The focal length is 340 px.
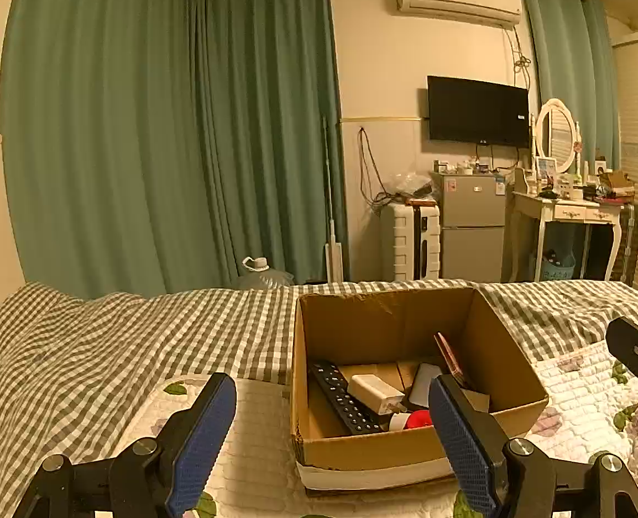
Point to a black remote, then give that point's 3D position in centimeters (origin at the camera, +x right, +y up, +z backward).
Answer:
(344, 400), at (2.7, -15.4, -34.9)

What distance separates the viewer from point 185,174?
1.93m

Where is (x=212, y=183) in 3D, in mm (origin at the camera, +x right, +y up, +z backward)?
(-729, 524, -2217)

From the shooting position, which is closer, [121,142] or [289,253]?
[121,142]

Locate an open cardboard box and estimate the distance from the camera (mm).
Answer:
[501, 350], 317 mm

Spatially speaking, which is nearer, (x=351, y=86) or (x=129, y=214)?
(x=129, y=214)

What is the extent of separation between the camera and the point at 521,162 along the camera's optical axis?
2013 mm

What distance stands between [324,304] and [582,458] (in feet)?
1.14

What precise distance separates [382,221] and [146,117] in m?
1.47

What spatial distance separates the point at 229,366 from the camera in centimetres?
42.0

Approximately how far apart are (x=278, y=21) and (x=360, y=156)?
114.8 centimetres

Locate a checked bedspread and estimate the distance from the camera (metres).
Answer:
[84, 350], 0.440 metres

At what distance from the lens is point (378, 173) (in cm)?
216.4

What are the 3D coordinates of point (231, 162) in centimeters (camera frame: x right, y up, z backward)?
(-60.3, 67.2, -223.7)

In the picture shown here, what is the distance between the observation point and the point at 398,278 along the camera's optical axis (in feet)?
6.24

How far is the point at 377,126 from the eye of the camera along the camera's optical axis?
208.4 cm

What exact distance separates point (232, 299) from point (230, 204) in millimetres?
1814

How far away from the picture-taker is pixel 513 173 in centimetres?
201.4

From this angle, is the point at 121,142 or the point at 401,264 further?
the point at 401,264

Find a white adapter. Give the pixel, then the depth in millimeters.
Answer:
[377,392], 332 millimeters

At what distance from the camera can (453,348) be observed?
42.7 centimetres
